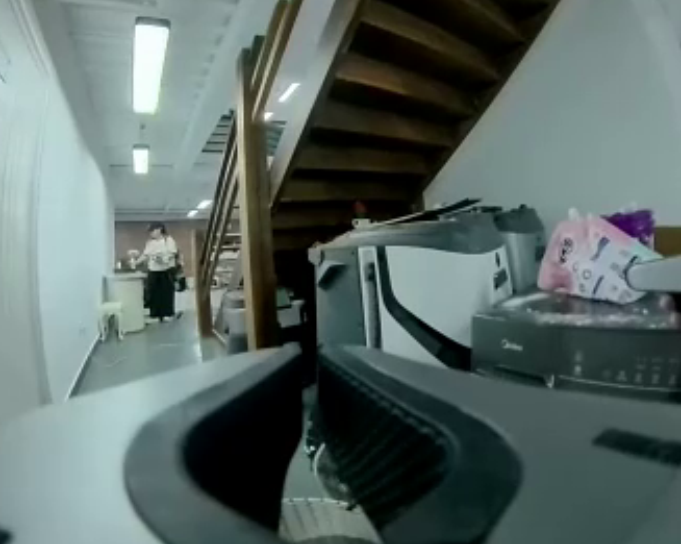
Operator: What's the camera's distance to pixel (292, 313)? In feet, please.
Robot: 7.2
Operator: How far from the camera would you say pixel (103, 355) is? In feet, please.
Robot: 9.1
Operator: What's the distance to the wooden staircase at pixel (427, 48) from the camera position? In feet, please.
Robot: 4.1
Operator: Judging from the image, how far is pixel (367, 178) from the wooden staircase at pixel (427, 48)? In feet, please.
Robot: 3.3
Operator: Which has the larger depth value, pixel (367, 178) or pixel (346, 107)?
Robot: pixel (367, 178)
